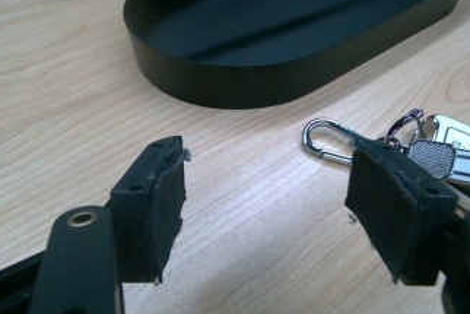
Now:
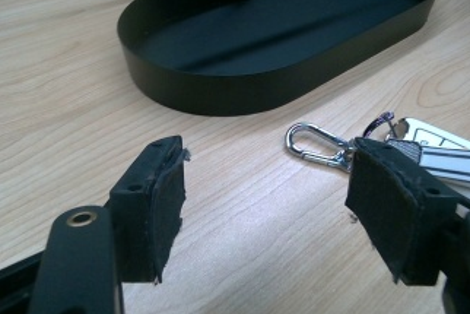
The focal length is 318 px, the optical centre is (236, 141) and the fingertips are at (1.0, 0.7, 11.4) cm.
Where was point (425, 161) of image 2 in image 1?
[458, 165]
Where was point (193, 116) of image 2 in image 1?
[203, 108]
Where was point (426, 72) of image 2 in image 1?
[456, 62]
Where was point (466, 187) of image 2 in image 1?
out of view
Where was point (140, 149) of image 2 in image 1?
[142, 148]
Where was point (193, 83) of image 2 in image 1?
[202, 74]
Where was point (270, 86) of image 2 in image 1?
[286, 78]
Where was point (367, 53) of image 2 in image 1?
[391, 41]
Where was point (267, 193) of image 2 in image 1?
[282, 195]
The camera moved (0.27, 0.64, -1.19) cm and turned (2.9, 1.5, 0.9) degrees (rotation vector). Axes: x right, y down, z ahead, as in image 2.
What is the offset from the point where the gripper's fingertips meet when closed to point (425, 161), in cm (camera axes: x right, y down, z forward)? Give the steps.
In image 1: (458, 165)
Lens distortion: small
Without the rotation = (458, 165) rotated by (-2.9, -1.5, -0.9) degrees = (447, 177)
Parallax in x = 447 - 425 = 22 px
Pixels from centre = 447 - 236 = 211 px
Depth = (focal length * move right - pixels from centre * move ahead) / parallax = (318 * 0.27 - 211 * (-1.19)) / 22 = (85.86 - (-251.09)) / 22 = 336.95 / 22 = 15.3 cm
Right of the camera = (x - centre x) * depth / focal length = (425 - 236) * 15.3 / 318 = 9.1 cm
Down from the camera = (y - centre y) * depth / focal length = (161 - 141) * 15.3 / 318 = 1.0 cm
From the fingertips = (right, down, depth) - fingertips = (9.1, 1.0, 15.3) - (1.0, 0.7, 11.4) = (8.1, 0.3, 3.9) cm
Is that point where the fingertips would close? no
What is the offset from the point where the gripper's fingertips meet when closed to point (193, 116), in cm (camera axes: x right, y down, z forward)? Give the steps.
In image 1: (203, 108)
Lens distortion: small
Without the rotation = (203, 108) rotated by (-2.9, -1.5, -0.9) degrees = (194, 125)
Parallax in y = 125 - 116 = 9 px, too small to triangulate
Depth ~ 20.0 cm
Right of the camera = (x - centre x) * depth / focal length = (193 - 236) * 20.0 / 318 = -2.7 cm
Down from the camera = (y - centre y) * depth / focal length = (116 - 141) * 20.0 / 318 = -1.6 cm
From the fingertips = (right, down, depth) - fingertips = (-2.7, -1.6, 20.0) - (1.0, 0.7, 11.4) = (-3.7, -2.3, 8.6) cm
Is that point where the fingertips would close? no
